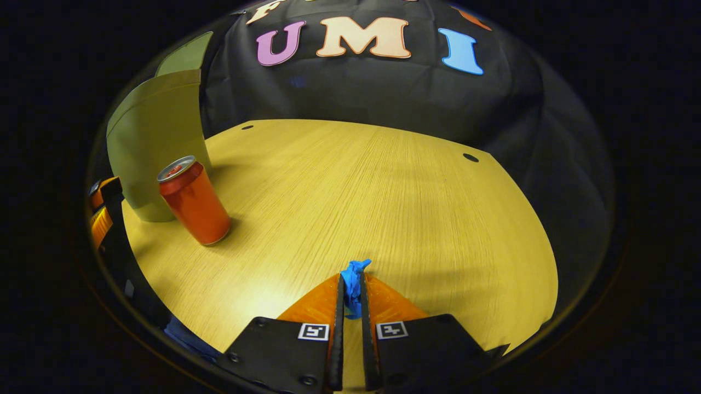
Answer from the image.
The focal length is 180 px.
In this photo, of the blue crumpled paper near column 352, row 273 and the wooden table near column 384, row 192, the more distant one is the wooden table.
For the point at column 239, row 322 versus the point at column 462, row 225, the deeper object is the point at column 462, row 225.
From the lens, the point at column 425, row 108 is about 18.0 in away.
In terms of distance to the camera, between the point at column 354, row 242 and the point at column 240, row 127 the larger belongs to the point at column 240, row 127.
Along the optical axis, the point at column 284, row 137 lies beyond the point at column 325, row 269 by 10.9 in.
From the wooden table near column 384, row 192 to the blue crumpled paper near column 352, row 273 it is 6.0 in.
